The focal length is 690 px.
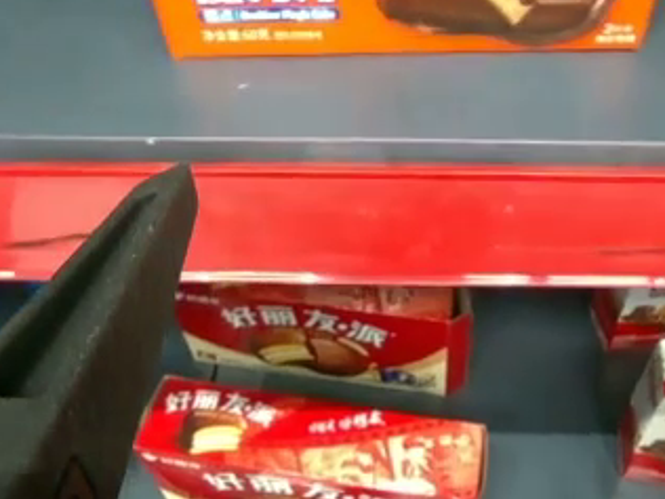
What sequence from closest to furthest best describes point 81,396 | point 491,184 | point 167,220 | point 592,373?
point 81,396 → point 167,220 → point 491,184 → point 592,373

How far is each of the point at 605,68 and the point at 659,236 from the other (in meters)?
0.067

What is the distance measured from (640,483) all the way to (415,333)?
0.741 feet

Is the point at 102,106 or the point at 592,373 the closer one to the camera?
the point at 102,106

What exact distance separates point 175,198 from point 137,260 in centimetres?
1.7

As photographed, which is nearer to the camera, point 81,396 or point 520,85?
point 81,396

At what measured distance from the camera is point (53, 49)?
0.907 ft

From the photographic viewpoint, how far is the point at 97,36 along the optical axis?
0.281m

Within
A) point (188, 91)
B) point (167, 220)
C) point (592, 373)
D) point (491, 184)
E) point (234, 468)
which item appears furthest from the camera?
point (592, 373)

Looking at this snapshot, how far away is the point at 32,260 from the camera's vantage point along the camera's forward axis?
0.250 m

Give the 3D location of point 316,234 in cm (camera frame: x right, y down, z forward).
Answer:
(-0.5, -0.5, 23.5)

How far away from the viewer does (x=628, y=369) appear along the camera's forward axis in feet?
2.033

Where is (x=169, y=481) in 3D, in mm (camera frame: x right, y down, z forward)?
(-119, 172, 541)

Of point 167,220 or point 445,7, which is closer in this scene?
point 167,220

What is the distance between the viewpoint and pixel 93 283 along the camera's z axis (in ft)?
0.323

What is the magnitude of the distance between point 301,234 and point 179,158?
48 millimetres

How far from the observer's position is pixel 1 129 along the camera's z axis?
245 millimetres

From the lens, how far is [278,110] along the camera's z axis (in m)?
0.241

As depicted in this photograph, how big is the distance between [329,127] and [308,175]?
1.9 cm

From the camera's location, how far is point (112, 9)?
294 millimetres

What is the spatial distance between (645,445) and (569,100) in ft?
1.265

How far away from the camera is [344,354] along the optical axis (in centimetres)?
61.0

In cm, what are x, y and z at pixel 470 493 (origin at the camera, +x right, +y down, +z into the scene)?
(9.3, 16.3, 46.2)
